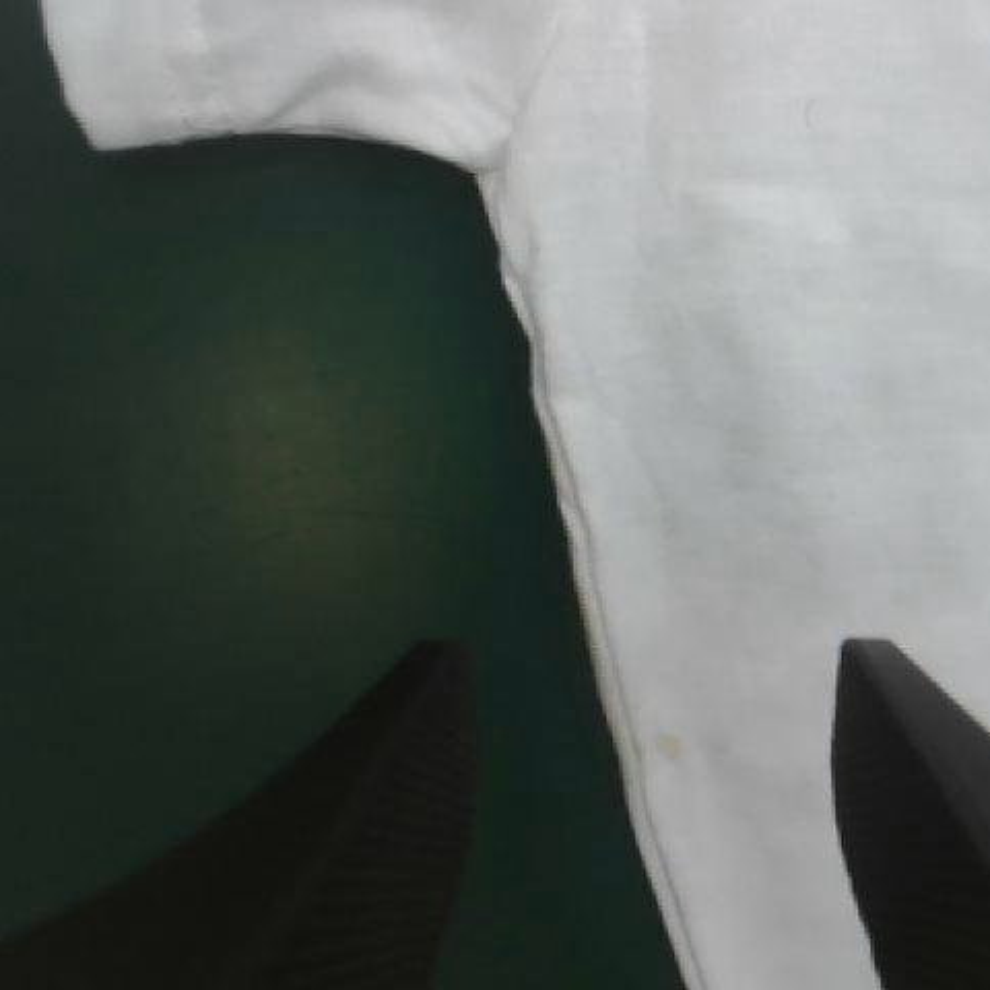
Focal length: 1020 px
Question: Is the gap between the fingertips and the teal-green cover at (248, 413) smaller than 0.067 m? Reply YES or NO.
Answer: NO

